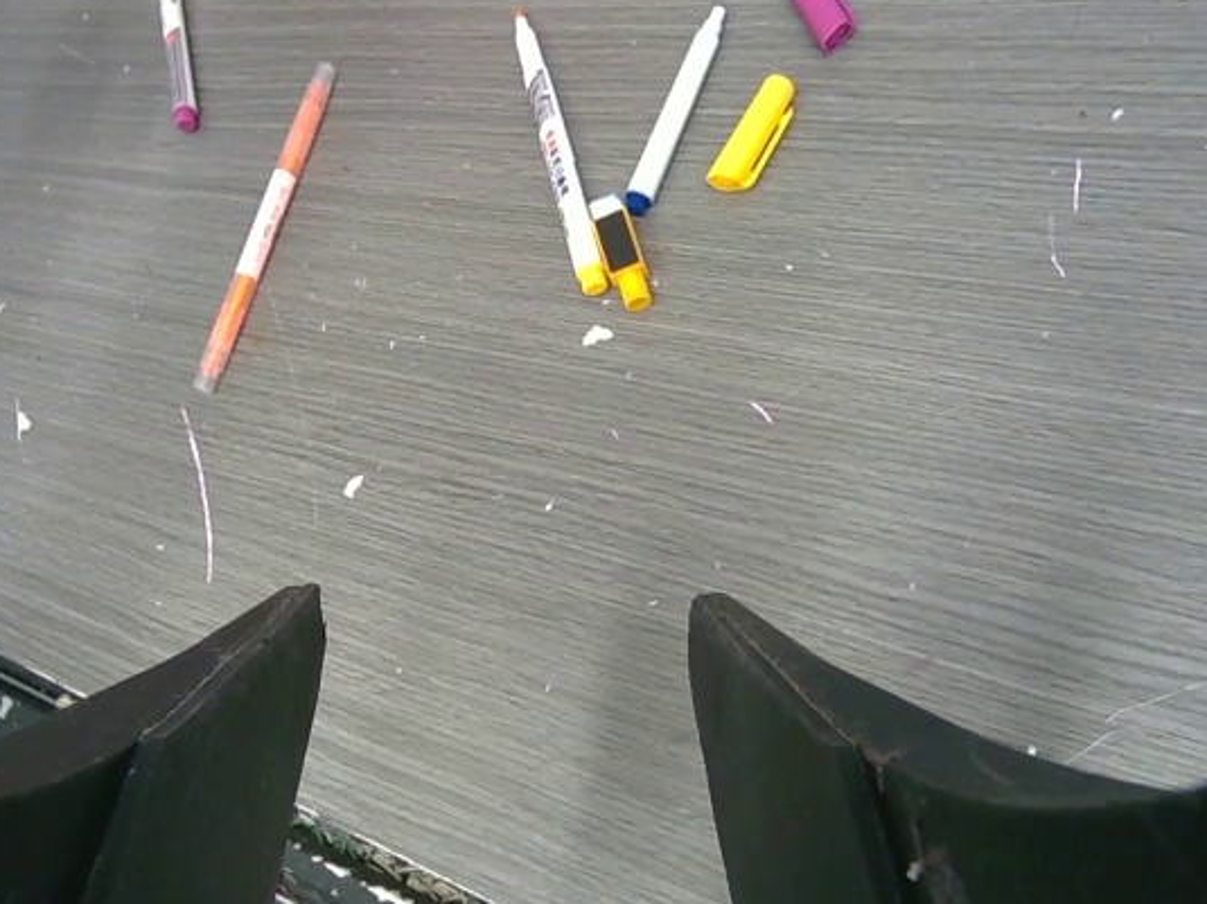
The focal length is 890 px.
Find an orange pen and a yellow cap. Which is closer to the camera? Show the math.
Orange pen: pixel (285, 179), depth ≈ 37.7 cm
Yellow cap: pixel (765, 120), depth ≈ 29.8 cm
Comparison: 29.8 < 37.7
Closer to the camera: yellow cap
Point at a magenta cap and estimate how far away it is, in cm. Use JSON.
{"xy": [831, 30], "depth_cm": 29.5}
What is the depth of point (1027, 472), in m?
0.252
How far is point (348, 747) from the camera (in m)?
0.312
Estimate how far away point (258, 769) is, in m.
0.116
